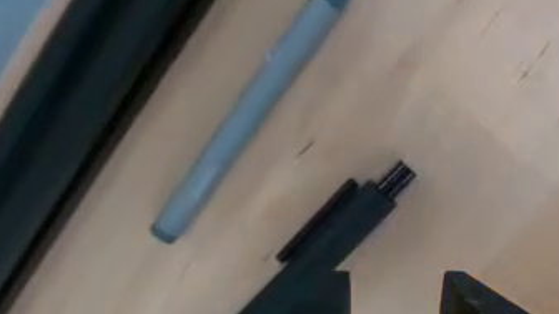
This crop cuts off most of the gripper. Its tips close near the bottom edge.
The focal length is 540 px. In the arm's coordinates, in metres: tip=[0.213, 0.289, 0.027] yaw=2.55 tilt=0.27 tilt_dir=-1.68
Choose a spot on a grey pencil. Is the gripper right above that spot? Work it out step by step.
Grey pencil: at (257, 92)
Going straight down, the gripper lands at: (403, 263)
Error right in the image ≈ -0.036 m
Error up in the image ≈ 0.045 m
Image right, in the arm's axes = (cos(yaw), sin(yaw)) = (cos(2.55), sin(2.55)) = (-0.830, 0.558)
Image up, in the arm's axes = (-sin(yaw), cos(yaw)) = (-0.558, -0.830)
Move = error right · image right + error up · image up = -0.036 · (-0.830, 0.558) + 0.045 · (-0.558, -0.830) = (0.005, -0.057) m
Goal = tip + move = (0.213, 0.289) + (0.005, -0.057) = (0.218, 0.232) m
Length of the move = √(0.005² + (-0.057)²) = 0.057 m
Lined up (within 0.02 m)? 0.057 ≥ 0.02, so no
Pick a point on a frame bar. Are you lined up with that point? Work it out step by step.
Frame bar: at (62, 152)
Going straight down, the gripper lands at: (403, 263)
Error right in the image ≈ -0.082 m
Error up in the image ≈ 0.030 m
Image right, in the arm's axes = (cos(yaw), sin(yaw)) = (cos(2.55), sin(2.55)) = (-0.830, 0.558)
Image up, in the arm's axes = (-sin(yaw), cos(yaw)) = (-0.558, -0.830)
Move = error right · image right + error up · image up = -0.082 · (-0.830, 0.558) + 0.030 · (-0.558, -0.830) = (0.051, -0.071) m
Goal = tip + move = (0.213, 0.289) + (0.051, -0.071) = (0.264, 0.218) m
Length of the move = √(0.051² + (-0.071)²) = 0.087 m
Lined up (within 0.02 m)? 0.087 ≥ 0.02, so no
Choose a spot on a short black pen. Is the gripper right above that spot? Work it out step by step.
Short black pen: at (345, 215)
Going straight down, the gripper lands at: (403, 263)
Error right in the image ≈ -0.014 m
Error up in the image ≈ 0.014 m
Image right, in the arm's axes = (cos(yaw), sin(yaw)) = (cos(2.55), sin(2.55)) = (-0.830, 0.558)
Image up, in the arm's axes = (-sin(yaw), cos(yaw)) = (-0.558, -0.830)
Move = error right · image right + error up · image up = -0.014 · (-0.830, 0.558) + 0.014 · (-0.558, -0.830) = (0.004, -0.019) m
Goal = tip + move = (0.213, 0.289) + (0.004, -0.019) = (0.217, 0.270) m
Length of the move = √(0.004² + (-0.019)²) = 0.019 m
Lined up (within 0.02 m)? 0.019 < 0.02, so yes
